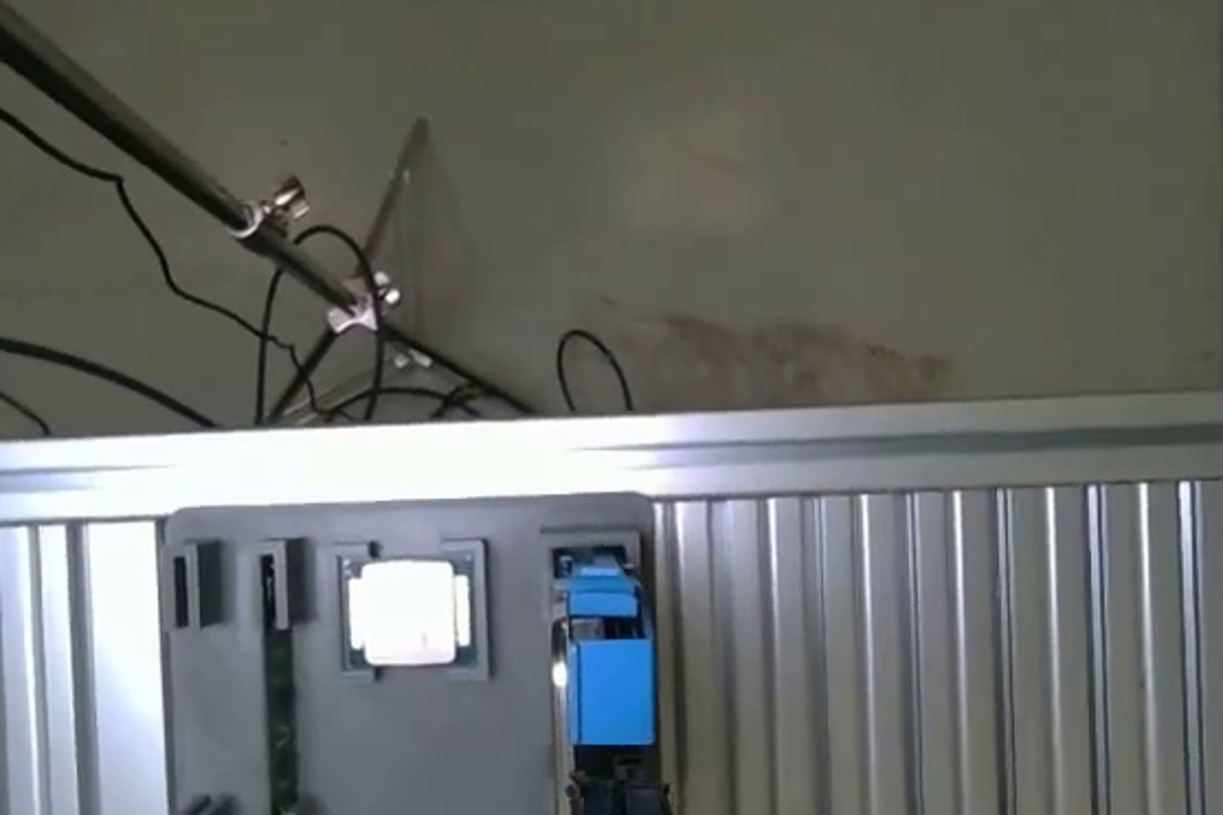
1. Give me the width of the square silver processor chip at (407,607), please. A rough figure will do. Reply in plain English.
The square silver processor chip at (407,607) is roughly 5 centimetres across.
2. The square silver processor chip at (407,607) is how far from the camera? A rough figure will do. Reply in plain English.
Measured from the camera, the square silver processor chip at (407,607) is 35 centimetres away.
